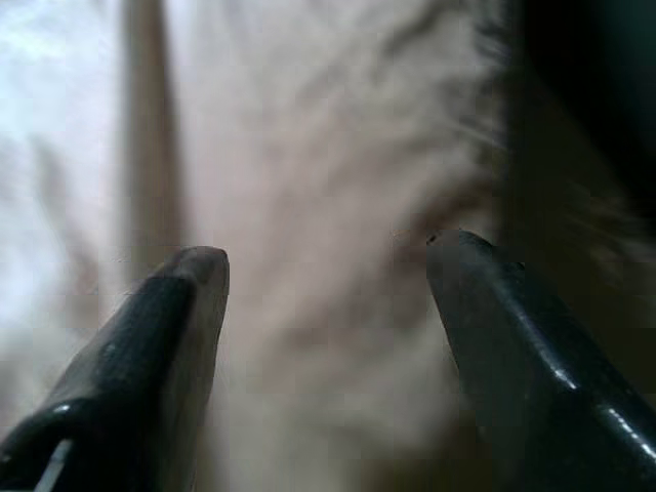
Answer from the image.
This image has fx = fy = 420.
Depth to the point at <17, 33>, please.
Approx. 25.8 cm

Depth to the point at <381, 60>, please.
Approx. 18.1 cm

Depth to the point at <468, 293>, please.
Approx. 8.1 cm

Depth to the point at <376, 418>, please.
Approx. 12.0 cm

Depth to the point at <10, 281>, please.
Approx. 16.3 cm

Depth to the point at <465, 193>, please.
Approx. 14.9 cm

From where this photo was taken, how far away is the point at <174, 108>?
Approx. 19.5 cm

